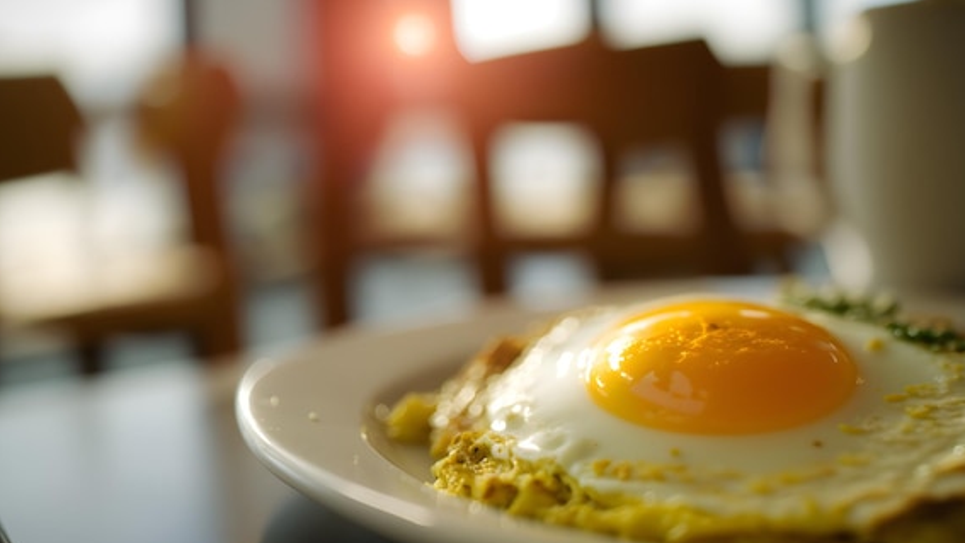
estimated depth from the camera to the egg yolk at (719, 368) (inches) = 7.9
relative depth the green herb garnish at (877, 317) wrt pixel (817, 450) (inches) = 1.8
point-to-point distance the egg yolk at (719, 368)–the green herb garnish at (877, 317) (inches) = 1.8
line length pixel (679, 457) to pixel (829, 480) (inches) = 0.8
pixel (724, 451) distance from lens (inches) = 7.4
